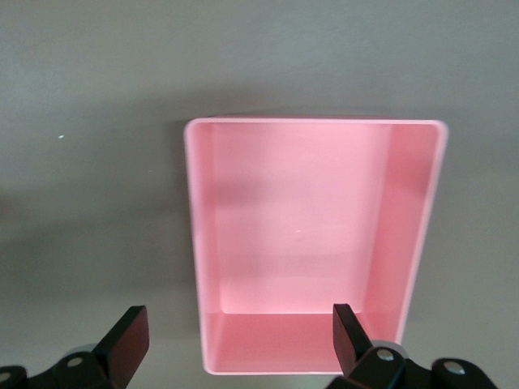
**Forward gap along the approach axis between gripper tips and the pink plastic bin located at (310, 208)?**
Roughly 10.2 in.

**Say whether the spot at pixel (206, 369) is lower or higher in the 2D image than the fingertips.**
The spot at pixel (206, 369) is lower in the 2D image.

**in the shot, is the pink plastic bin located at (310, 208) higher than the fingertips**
Yes.

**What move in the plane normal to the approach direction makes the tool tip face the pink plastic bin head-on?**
Translate 3.1 in to the right and 0.5 in up.

